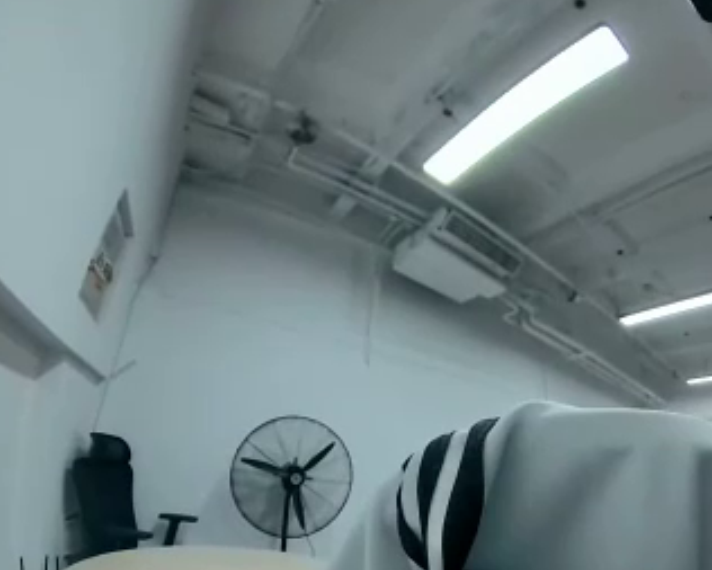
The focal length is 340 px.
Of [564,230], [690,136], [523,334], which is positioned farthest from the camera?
[523,334]

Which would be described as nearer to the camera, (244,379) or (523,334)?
(244,379)

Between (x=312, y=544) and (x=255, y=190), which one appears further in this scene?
(x=255, y=190)

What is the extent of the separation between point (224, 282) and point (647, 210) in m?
3.833

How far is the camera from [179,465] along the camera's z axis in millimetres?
1955

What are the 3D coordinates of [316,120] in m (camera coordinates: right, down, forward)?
(-0.253, -0.975, 2.104)

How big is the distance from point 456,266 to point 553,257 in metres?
1.626

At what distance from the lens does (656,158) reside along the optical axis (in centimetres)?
210.9

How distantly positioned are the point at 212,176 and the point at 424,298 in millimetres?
2145

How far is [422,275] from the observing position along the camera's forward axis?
316.8 cm

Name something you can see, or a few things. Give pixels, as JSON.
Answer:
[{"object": "draped garment", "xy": [623, 510]}]

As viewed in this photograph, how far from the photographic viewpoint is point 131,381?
205.5 cm

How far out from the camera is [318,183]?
9.425ft

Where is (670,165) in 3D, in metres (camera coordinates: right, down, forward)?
(2.359, -1.172, 2.093)

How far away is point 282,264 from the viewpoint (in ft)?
9.451

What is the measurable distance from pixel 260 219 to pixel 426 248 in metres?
1.367

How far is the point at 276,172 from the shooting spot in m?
2.788

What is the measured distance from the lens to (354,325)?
2.954 metres
